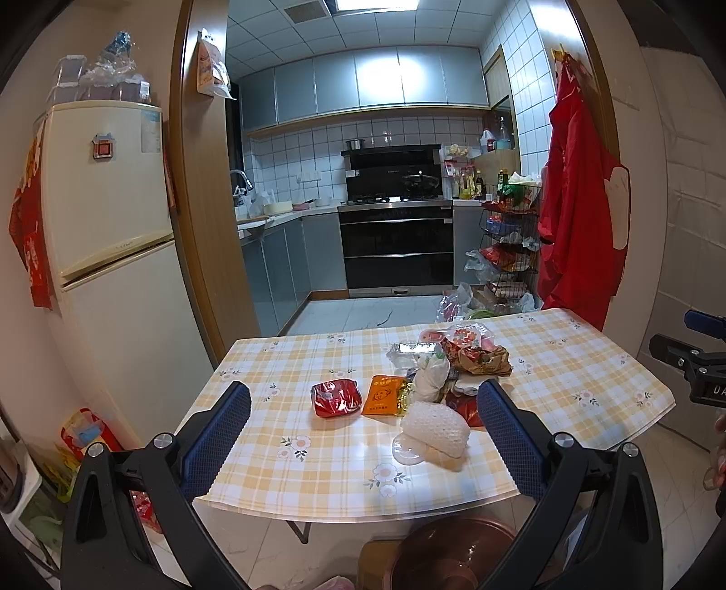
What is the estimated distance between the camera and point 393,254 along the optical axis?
2.235 m

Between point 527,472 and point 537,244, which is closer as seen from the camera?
point 527,472

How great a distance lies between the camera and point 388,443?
45.9 cm

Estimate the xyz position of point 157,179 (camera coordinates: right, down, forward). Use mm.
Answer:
(-677, -407, 677)

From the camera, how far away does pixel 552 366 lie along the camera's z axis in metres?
0.572

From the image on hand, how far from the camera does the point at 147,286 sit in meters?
0.683

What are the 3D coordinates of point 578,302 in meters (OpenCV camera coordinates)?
(0.774, 0.003, 0.773)

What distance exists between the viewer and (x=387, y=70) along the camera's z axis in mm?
1783

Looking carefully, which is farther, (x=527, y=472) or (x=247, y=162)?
(x=247, y=162)

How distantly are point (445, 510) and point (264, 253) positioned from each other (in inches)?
61.00

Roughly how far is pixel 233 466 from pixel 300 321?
1710 mm

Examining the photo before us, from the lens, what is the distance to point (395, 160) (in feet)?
7.585

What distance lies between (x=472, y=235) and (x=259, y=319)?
5.429ft

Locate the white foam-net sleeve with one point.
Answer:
(435, 429)

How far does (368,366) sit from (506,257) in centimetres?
129.8

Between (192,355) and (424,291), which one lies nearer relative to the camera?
(192,355)

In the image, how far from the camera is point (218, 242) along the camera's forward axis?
1001mm

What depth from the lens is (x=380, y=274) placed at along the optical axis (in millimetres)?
2321
